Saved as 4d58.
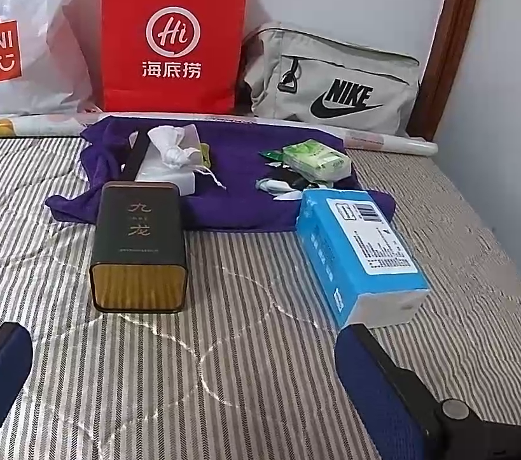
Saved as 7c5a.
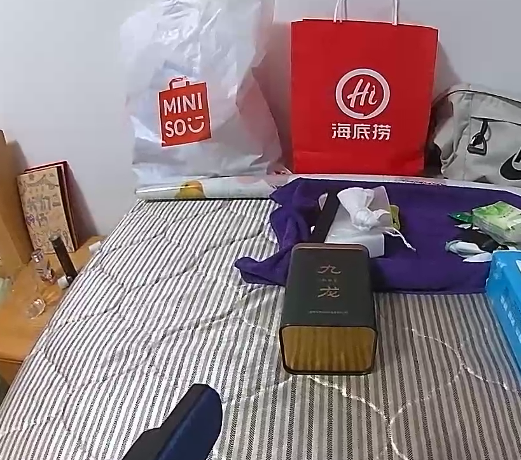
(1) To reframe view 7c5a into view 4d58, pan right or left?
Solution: right
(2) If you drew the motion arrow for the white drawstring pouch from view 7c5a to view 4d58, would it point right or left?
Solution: left
